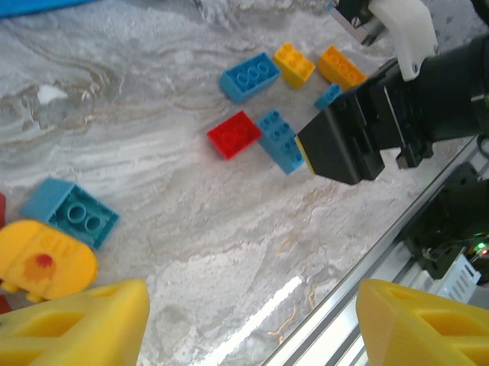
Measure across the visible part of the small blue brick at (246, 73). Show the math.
Real size ≈ 3.5 cm
Edges: (240, 63), (258, 92)
Size in pixels = √((258 - 240)² + (92 - 63)²) = 34 px
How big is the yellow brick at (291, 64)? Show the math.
Real size ≈ 4.7 cm
Edges: (276, 52), (307, 78)
Size in pixels = √((307 - 276)² + (78 - 52)²) = 40 px
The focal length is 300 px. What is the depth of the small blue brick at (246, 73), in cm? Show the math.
Distance = focal length × real size / size in pixels = 300 × 3.5 / 34 = 30.9 cm
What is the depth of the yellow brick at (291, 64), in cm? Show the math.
Distance = focal length × real size / size in pixels = 300 × 4.7 / 40 = 35.2 cm
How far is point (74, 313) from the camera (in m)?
0.07
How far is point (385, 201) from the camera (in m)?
0.36
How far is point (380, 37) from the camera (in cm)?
19.5
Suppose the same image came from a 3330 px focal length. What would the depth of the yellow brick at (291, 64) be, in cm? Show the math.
Distance = focal length × real size / size in pixels = 3330 × 4.7 / 40 = 391.3 cm
